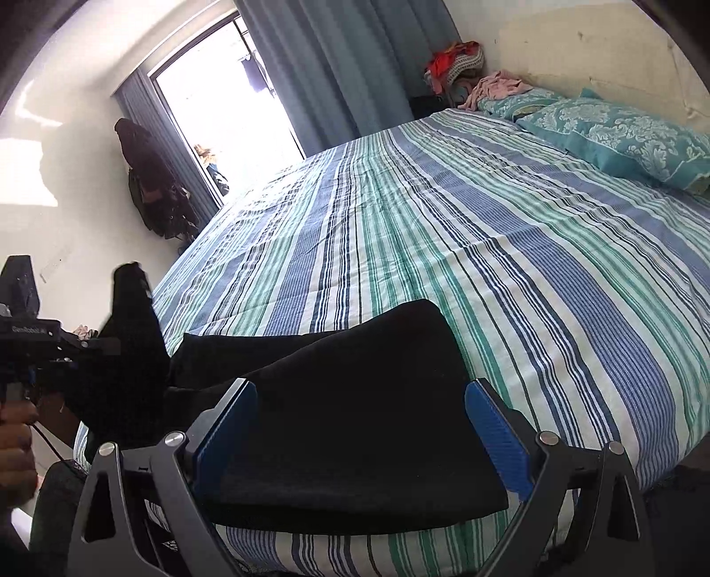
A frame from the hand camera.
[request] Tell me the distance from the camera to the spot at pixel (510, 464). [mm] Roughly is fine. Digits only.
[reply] 64
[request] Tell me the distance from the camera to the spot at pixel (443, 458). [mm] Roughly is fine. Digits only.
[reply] 142
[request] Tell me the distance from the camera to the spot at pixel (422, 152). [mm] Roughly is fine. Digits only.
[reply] 772
